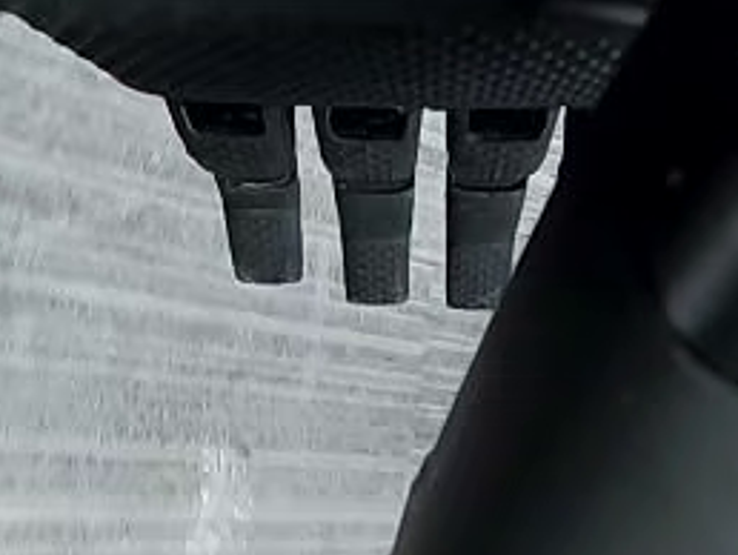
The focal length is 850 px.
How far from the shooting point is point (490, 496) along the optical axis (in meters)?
0.047

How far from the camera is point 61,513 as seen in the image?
2.013ft

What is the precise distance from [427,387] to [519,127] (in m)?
0.690

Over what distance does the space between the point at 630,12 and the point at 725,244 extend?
29mm

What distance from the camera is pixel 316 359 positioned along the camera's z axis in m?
0.731

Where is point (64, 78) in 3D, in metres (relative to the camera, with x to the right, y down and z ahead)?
(-0.208, -0.135, 0.621)

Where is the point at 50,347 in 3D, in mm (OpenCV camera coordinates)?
(-221, 50, 612)

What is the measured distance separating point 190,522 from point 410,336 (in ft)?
0.849

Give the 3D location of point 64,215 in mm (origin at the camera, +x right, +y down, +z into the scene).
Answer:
(-211, -41, 619)

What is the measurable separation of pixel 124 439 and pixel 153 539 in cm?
8.2

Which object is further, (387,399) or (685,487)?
(387,399)

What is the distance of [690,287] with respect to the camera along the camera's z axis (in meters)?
0.042

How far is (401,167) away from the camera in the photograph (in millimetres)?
151

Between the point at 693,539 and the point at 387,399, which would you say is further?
the point at 387,399

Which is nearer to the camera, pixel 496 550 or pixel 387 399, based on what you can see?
pixel 496 550

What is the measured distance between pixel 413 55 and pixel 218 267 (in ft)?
2.027

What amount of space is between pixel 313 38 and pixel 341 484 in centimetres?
70.1

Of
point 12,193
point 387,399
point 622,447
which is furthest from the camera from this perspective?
point 387,399

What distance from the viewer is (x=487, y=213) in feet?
0.507

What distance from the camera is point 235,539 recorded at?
2.254 ft

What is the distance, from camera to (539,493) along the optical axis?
45 mm

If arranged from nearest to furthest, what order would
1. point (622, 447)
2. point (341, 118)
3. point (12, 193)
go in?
point (622, 447), point (341, 118), point (12, 193)

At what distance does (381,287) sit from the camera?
0.186 metres
